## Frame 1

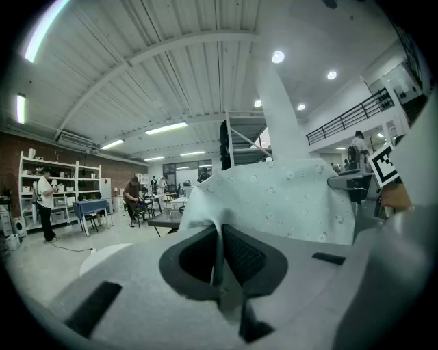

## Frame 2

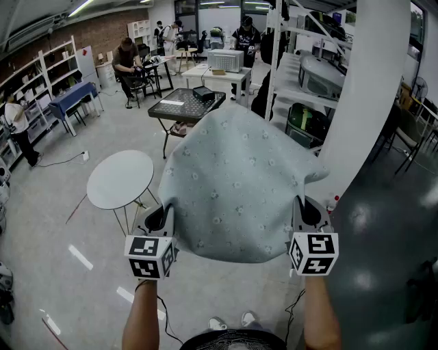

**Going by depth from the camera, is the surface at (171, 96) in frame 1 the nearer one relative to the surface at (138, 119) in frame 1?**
yes

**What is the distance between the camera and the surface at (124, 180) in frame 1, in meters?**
4.33 metres

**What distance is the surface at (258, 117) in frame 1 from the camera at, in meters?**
1.14 metres

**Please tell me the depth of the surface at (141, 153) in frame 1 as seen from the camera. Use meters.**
4.68 metres

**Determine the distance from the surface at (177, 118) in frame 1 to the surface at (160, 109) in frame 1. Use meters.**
0.57 metres

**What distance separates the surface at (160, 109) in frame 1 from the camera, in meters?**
2.04 metres

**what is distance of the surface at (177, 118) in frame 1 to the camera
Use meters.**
2.55 metres

